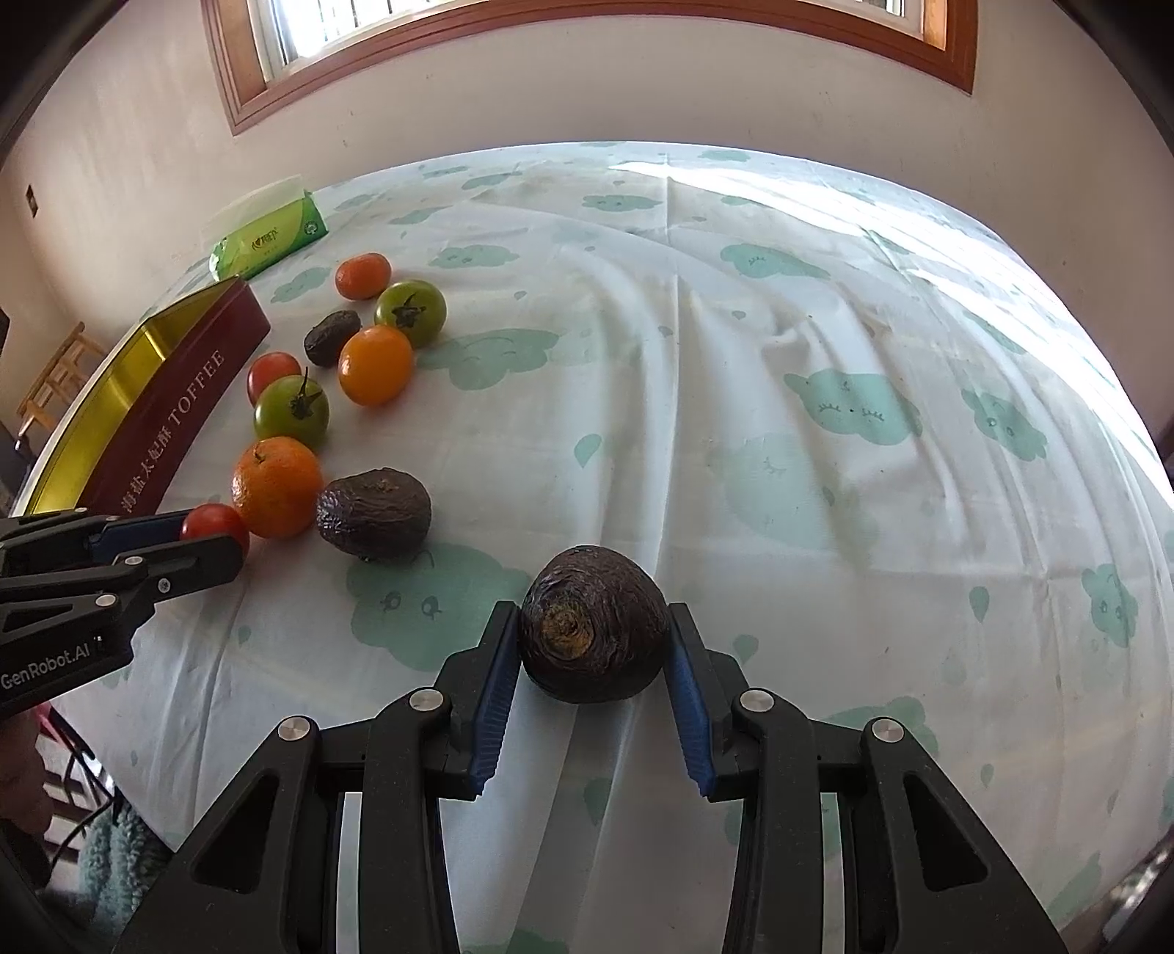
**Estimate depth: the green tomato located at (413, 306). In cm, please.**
Maybe 19.1 centimetres.

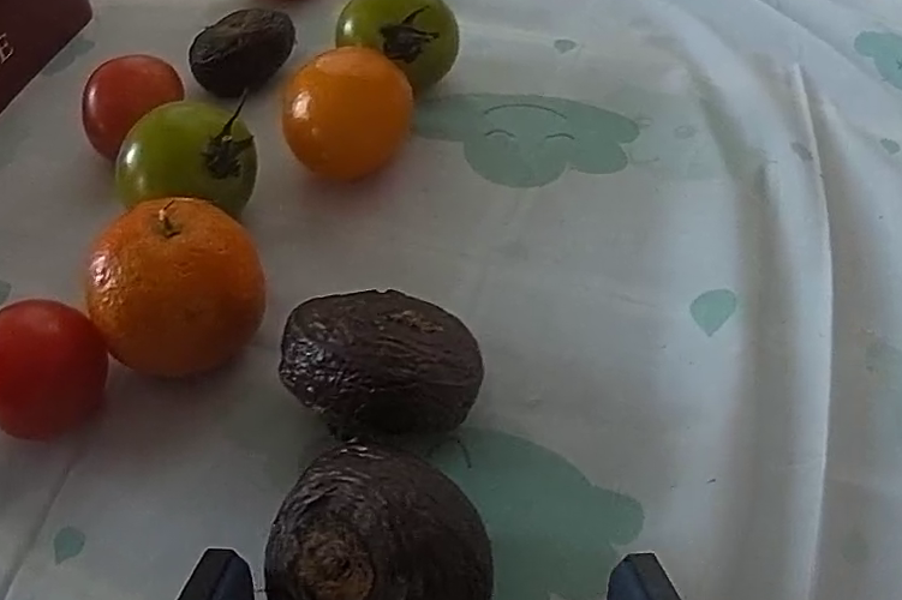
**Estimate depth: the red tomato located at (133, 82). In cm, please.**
Maybe 19.2 centimetres.

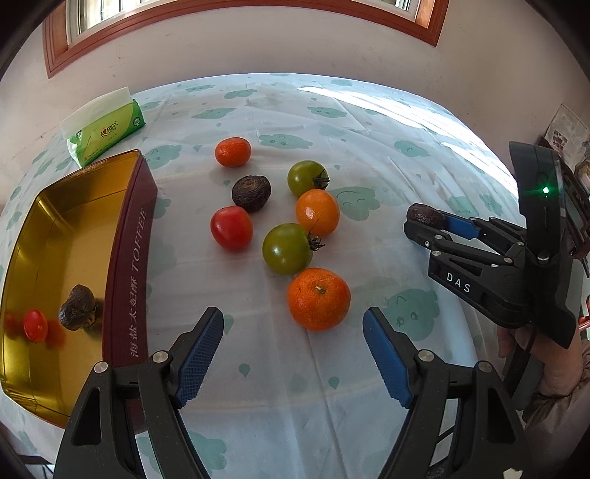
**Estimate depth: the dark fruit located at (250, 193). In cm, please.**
Maybe 18.2 centimetres.

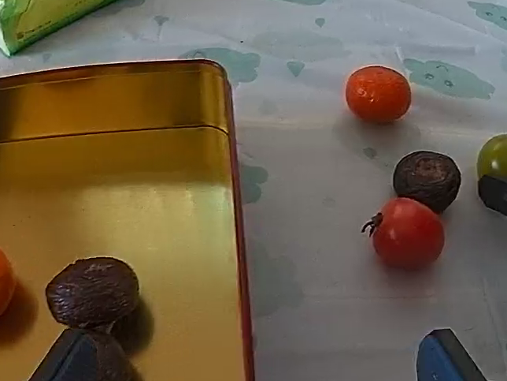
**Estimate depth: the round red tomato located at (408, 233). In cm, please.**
Maybe 20.5 centimetres.

